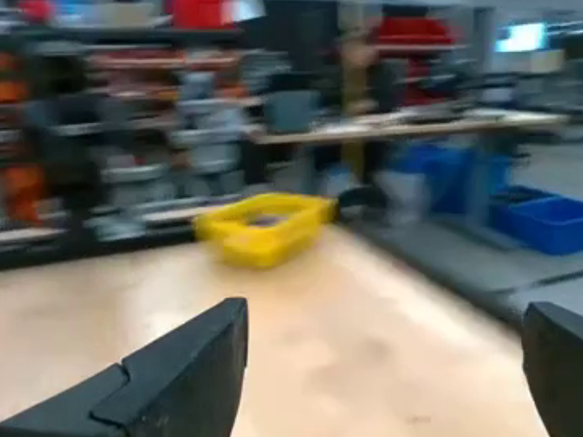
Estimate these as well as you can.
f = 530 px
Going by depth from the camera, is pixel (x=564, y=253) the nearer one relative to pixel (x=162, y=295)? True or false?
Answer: False.
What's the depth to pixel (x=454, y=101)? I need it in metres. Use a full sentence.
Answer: The camera is separated from pixel (x=454, y=101) by 3.10 m.
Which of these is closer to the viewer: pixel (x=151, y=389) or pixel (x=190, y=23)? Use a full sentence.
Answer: Measured from the camera, the closer of pixel (x=151, y=389) and pixel (x=190, y=23) is pixel (x=151, y=389).
